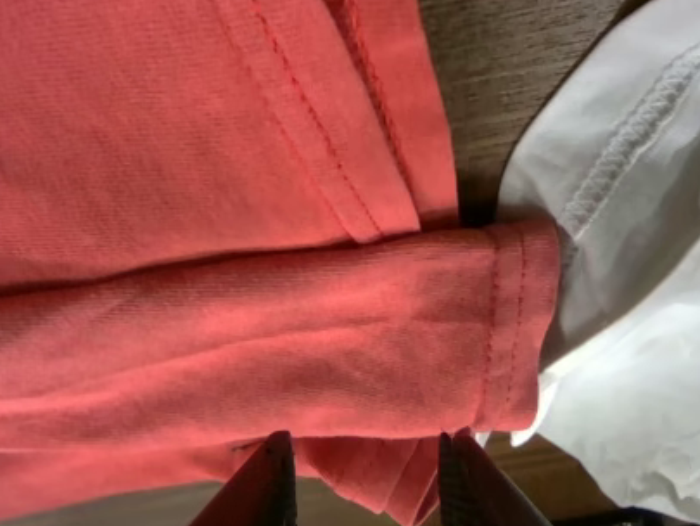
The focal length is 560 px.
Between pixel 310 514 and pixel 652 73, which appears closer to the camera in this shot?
pixel 652 73

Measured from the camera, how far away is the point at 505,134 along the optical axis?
0.112 metres

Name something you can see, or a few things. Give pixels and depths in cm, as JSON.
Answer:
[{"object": "red trousers", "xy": [92, 149], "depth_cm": 10.3}]

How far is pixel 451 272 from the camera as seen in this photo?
0.117 meters

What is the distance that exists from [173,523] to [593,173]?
0.237 meters

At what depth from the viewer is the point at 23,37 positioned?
89 millimetres

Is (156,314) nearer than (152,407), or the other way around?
(156,314)

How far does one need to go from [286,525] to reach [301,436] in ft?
0.196

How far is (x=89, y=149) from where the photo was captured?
103 mm

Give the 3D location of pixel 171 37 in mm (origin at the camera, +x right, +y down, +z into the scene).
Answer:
(-28, -36, 90)

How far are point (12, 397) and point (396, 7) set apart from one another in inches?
4.63

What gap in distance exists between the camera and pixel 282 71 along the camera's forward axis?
0.093 metres

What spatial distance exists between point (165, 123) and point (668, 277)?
10.0 cm

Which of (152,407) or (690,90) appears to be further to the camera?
(152,407)

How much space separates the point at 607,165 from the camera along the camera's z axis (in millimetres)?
110

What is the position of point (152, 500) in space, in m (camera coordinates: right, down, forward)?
(-0.081, 0.098, 0.237)

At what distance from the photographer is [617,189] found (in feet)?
0.361

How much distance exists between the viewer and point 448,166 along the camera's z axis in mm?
108
